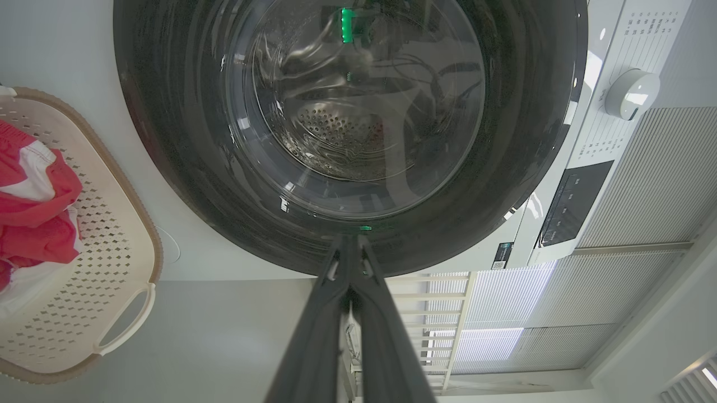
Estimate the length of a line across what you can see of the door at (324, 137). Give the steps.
True size ≈ 51.9 cm
Edge pixels: (140, 137), (559, 137)
Size in the image = 559 − 140 = 419 px
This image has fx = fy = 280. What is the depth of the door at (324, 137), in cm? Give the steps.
Distance from the camera = focal length × true size / size in the image = 280 × 51.9 / 419 = 34.7 cm
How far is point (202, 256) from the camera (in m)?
0.513
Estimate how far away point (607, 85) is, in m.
0.330
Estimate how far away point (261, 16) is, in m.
0.320
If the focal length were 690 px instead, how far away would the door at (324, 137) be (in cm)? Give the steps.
Distance from the camera = focal length × true size / size in the image = 690 × 51.9 / 419 = 85.5 cm
